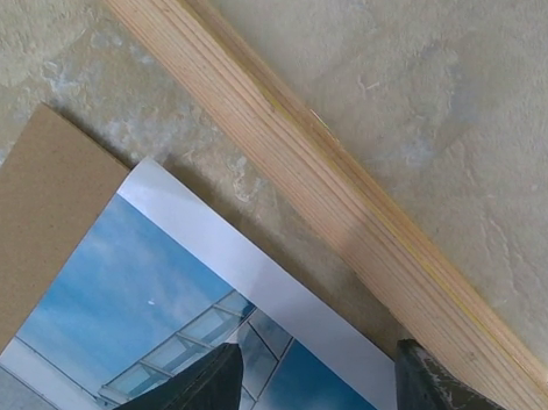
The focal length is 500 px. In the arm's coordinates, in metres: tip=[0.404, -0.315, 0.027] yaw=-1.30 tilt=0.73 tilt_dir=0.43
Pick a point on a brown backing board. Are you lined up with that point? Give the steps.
Brown backing board: pixel (58, 180)
Spot straight below the gripper: (321, 347)
Error right in the image ≈ -0.081 m
Error up in the image ≈ 0.051 m
Image right, in the arm's axes = (cos(yaw), sin(yaw)) = (cos(-1.30), sin(-1.30)) = (0.267, -0.964)
Image up, in the arm's axes = (-sin(yaw), cos(yaw)) = (0.964, 0.267)
Move = error right × image right + error up × image up = -0.081 × (0.267, -0.964) + 0.051 × (0.964, 0.267) = (0.028, 0.092) m
Target = tip + move = (0.404, -0.315) + (0.028, 0.092) = (0.432, -0.223) m
Distance to move = √(0.028² + 0.092²) = 0.096 m
Lined up (within 0.02 m)? 0.096 ≥ 0.02, so no
